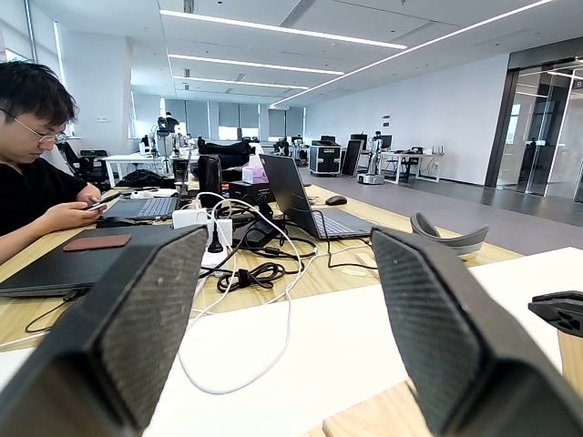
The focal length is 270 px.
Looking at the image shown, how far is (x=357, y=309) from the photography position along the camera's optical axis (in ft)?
1.453

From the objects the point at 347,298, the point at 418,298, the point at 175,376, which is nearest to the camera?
the point at 418,298

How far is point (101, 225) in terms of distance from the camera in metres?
0.837

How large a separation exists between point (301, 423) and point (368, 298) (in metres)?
0.257

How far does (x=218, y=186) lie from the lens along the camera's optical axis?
1104mm

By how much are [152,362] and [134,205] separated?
1.161 meters

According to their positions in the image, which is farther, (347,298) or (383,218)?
(383,218)

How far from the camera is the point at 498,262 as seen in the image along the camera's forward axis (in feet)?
2.065

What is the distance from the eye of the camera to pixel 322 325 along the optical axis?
40.2cm

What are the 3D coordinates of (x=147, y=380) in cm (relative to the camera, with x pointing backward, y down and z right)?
(-6.6, 3.7, -3.4)

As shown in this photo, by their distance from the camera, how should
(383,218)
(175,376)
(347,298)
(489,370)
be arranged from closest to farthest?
(489,370) < (175,376) < (347,298) < (383,218)

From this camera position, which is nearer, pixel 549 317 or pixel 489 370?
pixel 489 370

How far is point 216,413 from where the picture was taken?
0.884 ft

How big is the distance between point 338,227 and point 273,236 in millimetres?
214

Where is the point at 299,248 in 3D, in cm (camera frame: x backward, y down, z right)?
(-72.2, 6.1, 2.5)

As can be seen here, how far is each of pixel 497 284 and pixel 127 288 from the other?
2.121 ft

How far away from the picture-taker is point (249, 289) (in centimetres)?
51.3

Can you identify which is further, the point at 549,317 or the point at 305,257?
the point at 305,257

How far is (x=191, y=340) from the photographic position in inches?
14.47

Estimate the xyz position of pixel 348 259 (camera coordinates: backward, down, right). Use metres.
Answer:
(-0.652, 0.081, 0.139)

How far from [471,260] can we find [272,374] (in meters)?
0.574

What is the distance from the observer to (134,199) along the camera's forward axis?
46.02 inches

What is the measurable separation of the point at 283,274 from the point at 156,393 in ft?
1.620
